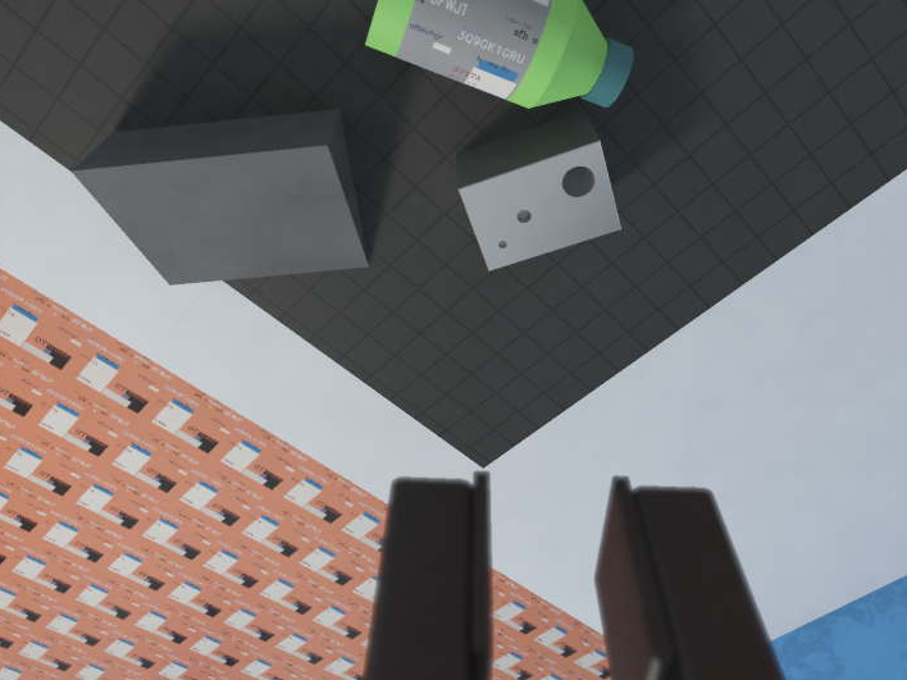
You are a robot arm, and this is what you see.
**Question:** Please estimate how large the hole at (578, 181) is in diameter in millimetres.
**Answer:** 17

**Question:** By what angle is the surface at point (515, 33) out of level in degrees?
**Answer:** 11

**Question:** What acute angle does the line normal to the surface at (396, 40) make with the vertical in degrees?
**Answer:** 37

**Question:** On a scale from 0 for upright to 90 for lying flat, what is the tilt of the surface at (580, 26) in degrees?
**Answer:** 37

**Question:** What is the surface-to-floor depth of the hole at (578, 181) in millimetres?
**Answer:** 31

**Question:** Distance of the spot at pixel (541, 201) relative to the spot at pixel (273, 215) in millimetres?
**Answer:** 147

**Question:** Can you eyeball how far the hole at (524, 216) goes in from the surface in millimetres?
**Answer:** 6

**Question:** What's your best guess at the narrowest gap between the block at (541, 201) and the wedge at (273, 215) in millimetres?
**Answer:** 61

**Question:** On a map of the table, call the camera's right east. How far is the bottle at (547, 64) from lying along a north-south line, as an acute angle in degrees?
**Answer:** 67

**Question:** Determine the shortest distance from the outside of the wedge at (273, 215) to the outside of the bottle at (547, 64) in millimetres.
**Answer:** 45

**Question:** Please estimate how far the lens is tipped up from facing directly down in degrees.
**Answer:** 35

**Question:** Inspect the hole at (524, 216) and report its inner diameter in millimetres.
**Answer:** 8

